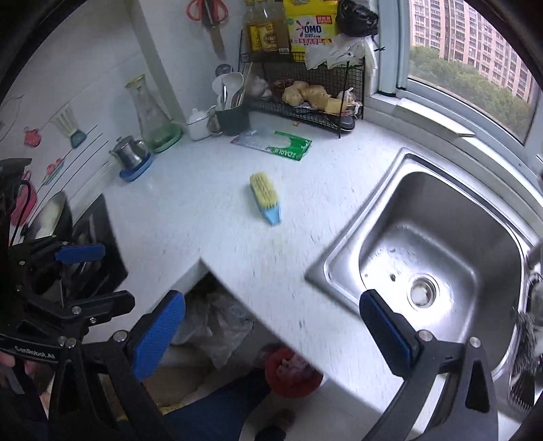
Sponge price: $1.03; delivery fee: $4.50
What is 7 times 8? Seven times eight is 56.
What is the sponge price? $1.03
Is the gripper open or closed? The gripper is open.
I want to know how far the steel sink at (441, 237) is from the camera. About 39.8 cm
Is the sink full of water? No, it's empty.
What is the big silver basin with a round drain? It is a metal sink.
